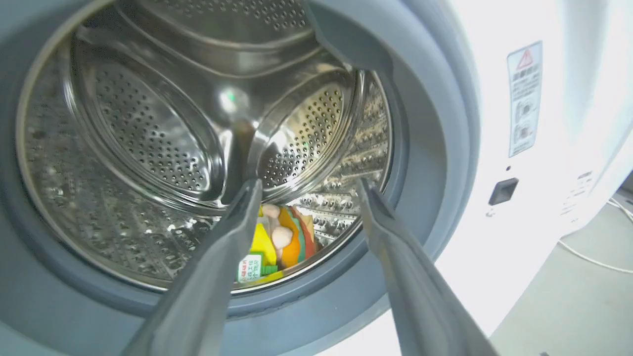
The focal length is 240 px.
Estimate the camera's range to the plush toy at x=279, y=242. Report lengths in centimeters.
About 38.2cm.
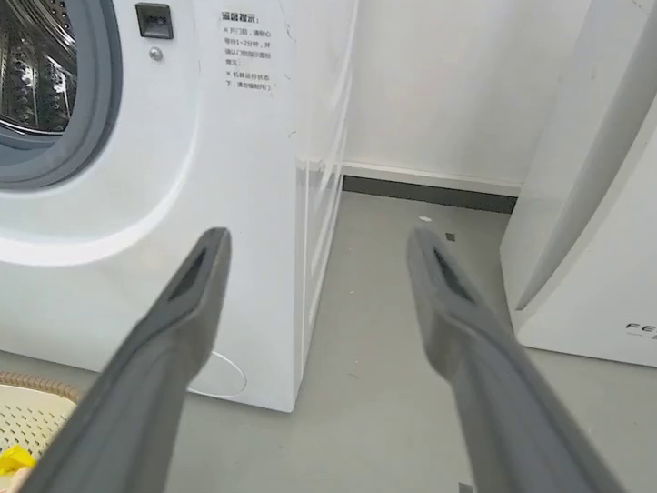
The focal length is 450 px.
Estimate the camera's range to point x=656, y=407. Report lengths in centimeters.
About 63.1cm.
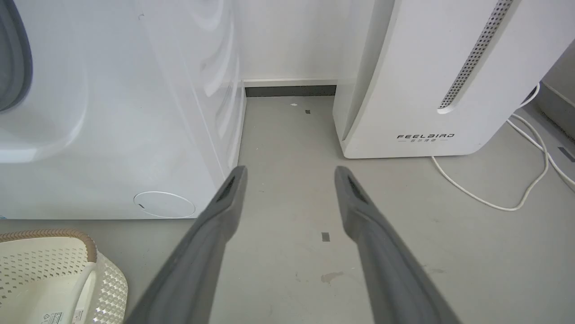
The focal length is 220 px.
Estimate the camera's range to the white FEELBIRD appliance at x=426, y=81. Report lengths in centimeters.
About 42.0cm.
